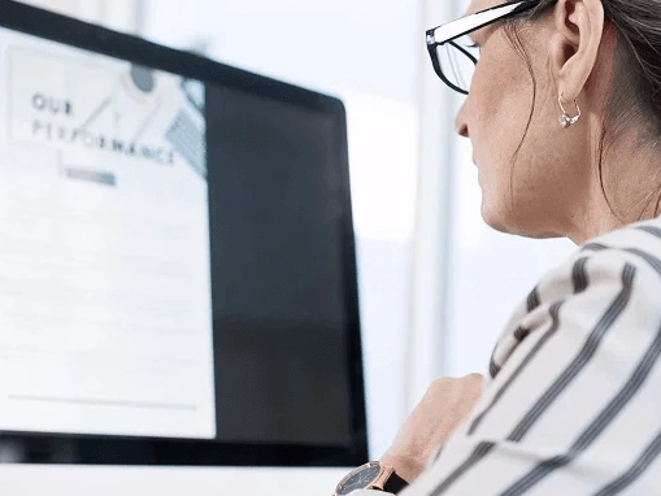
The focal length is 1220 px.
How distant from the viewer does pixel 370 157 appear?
3.01m

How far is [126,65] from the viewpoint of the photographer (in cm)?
116

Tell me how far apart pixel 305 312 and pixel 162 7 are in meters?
2.40

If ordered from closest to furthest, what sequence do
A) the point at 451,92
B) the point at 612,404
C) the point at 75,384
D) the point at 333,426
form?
the point at 612,404, the point at 75,384, the point at 333,426, the point at 451,92

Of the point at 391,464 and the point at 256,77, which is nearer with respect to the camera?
the point at 391,464

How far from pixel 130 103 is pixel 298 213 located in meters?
0.23

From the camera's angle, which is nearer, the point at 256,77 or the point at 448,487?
the point at 448,487

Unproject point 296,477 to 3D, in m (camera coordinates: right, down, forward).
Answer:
(-0.03, 0.23, 1.21)

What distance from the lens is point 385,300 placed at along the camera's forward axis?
9.93 feet

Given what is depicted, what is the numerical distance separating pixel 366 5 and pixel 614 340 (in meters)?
2.67

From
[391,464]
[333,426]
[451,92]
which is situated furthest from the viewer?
[451,92]

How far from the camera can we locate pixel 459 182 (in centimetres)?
297

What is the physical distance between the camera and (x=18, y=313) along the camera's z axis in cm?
102

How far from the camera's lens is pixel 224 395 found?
46.0 inches

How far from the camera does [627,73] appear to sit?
87 centimetres

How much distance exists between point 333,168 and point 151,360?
0.34 meters

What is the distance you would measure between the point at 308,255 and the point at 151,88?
25 centimetres

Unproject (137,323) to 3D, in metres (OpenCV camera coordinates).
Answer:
(-0.18, 0.07, 1.11)

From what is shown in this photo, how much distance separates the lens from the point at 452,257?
9.70 feet

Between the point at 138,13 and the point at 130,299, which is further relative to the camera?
the point at 138,13

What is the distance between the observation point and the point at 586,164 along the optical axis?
90 cm

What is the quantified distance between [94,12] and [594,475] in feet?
9.88

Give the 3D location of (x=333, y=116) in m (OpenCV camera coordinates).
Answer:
(0.00, -0.15, 1.36)
